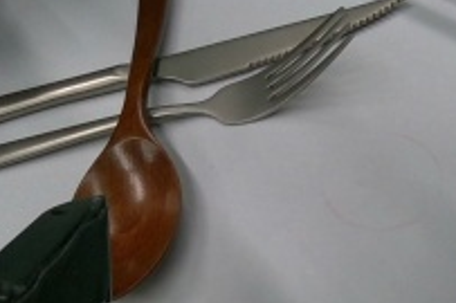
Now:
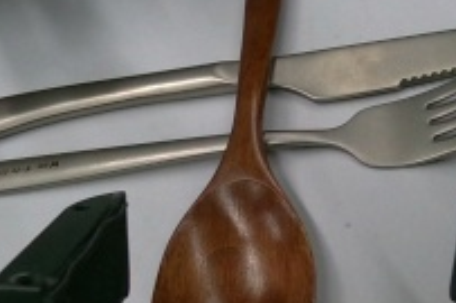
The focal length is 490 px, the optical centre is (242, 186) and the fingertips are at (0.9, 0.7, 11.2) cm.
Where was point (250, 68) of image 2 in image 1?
[137, 63]
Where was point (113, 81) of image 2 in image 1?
[35, 89]
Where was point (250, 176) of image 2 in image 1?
[136, 136]
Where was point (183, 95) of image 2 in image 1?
[90, 93]
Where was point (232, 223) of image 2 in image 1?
[125, 172]
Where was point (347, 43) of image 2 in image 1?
[213, 42]
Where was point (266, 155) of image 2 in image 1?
[150, 124]
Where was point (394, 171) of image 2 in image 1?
[244, 125]
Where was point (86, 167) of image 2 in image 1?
[16, 152]
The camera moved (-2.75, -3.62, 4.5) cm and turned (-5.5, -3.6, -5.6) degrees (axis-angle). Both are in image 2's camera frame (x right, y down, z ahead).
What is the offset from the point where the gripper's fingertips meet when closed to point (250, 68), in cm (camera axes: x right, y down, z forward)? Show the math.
Same point in image 1: (137, 63)
Lens distortion: small
Without the rotation = (137, 63) rotated by (5.5, 3.6, 5.6) degrees = (181, 5)
Parallax in x = 181 − 250 = -69 px
Pixels from centre = 181 − 242 = -61 px
Depth = (focal length × move right − pixels from centre × move ahead) / parallax = (490 × (-2.75) − (-61) × 4.5) / (-69) = (-1347.5 − (-274.5)) / (-69) = -1073 / (-69) = 15.6 cm
Right of the camera = (x − centre x) × depth / focal length = (250 − 242) × 15.6 / 490 = 0.3 cm
Down from the camera = (y − centre y) × depth / focal length = (68 − 186) × 15.6 / 490 = -3.8 cm
From the fingertips = (right, down, depth) − fingertips = (0.3, -3.8, 15.6) − (0.9, 0.7, 11.2) = (-0.6, -4.5, 4.4) cm
Between the fingers? no
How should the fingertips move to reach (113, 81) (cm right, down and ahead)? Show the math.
Same point in image 1: (35, 89)
Lens distortion: small
Without the rotation = (35, 89) rotated by (5.5, 3.6, 5.6) degrees = (78, 24)
Parallax in y = 24 − 81 = -57 px
Pixels from centre = 24 − 186 = -162 px
Depth = (focal length × move down − pixels from centre × move ahead) / parallax = (490 × (-3.62) − (-162) × 4.5) / (-57) = (-1773.8 − (-729)) / (-57) = -1044.8 / (-57) = 18.3 cm
Right of the camera = (x − centre x) × depth / focal length = (113 − 242) × 18.3 / 490 = -4.8 cm
Down from the camera = (y − centre y) × depth / focal length = (81 − 186) × 18.3 / 490 = -3.9 cm
From the fingertips = (right, down, depth) − fingertips = (-4.8, -3.9, 18.3) − (0.9, 0.7, 11.2) = (-5.7, -4.6, 7.1) cm
Between the fingers? no
